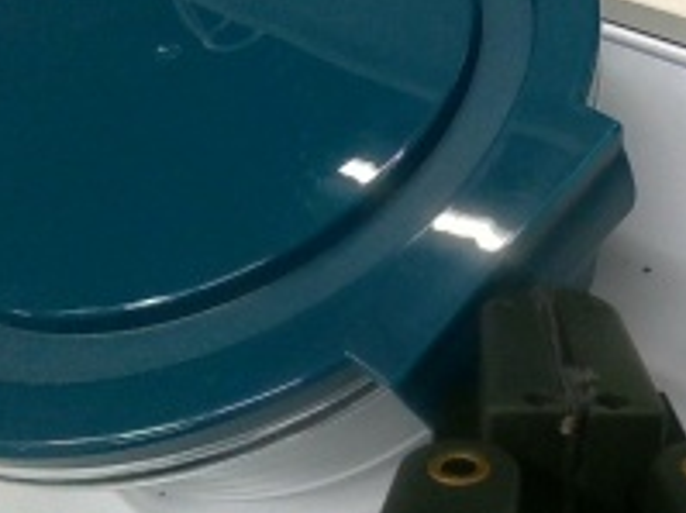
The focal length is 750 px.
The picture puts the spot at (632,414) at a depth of 69 millimetres.
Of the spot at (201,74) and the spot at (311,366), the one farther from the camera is the spot at (201,74).
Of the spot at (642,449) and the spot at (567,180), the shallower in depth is the spot at (642,449).
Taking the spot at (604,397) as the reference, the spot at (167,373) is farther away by 21 millimetres.
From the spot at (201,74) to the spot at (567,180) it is 65 millimetres.
